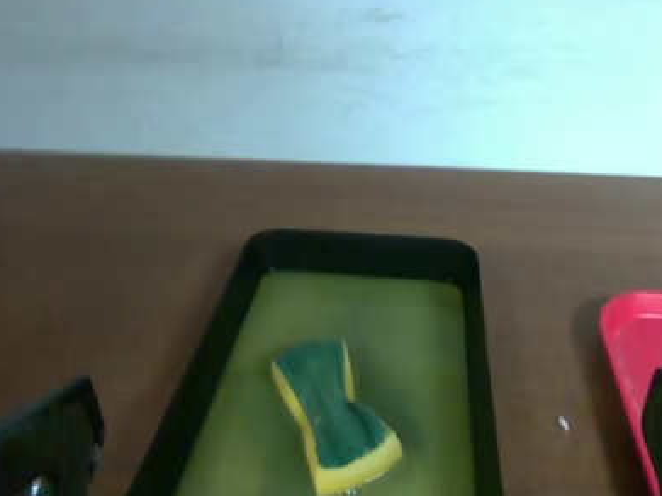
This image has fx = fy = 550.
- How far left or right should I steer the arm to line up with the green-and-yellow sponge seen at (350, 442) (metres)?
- Measured left/right from the fingertips, the green-and-yellow sponge seen at (350, 442) sits 0.014 metres left.
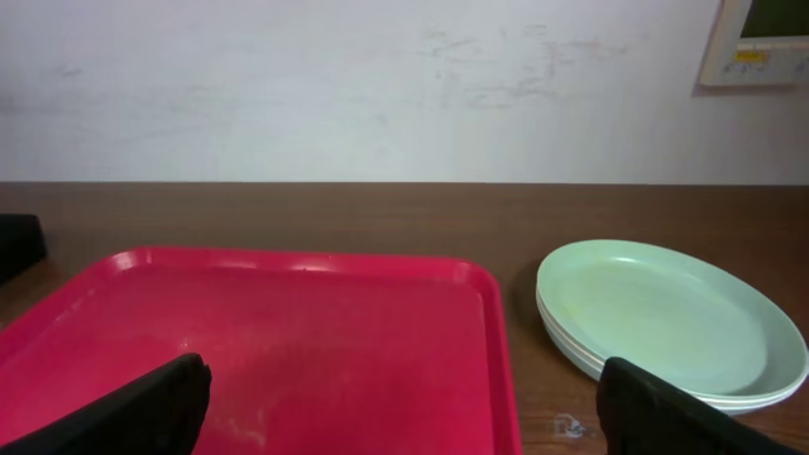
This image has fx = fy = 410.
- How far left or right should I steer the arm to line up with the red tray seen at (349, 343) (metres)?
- Measured left/right from the fingertips, the red tray seen at (349, 343) sits 0.043 metres left.
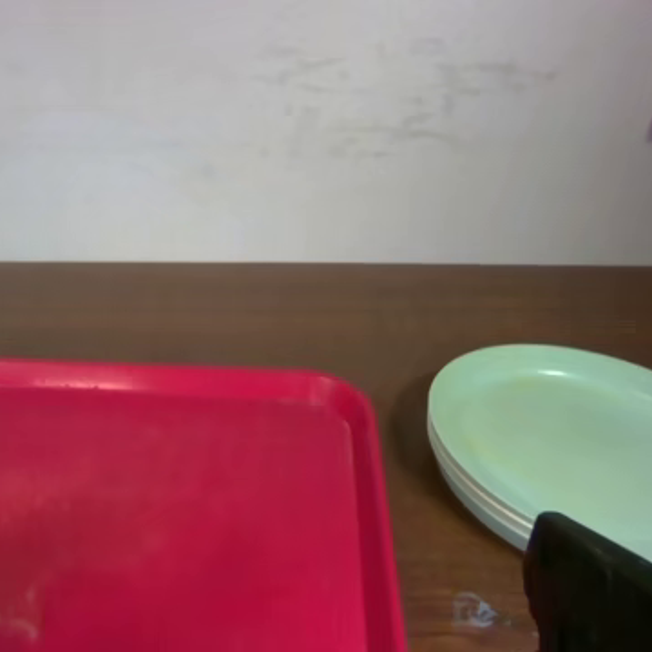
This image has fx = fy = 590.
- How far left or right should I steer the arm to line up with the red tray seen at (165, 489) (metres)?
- Measured left/right from the fingertips, the red tray seen at (165, 489) sits 0.046 metres left.
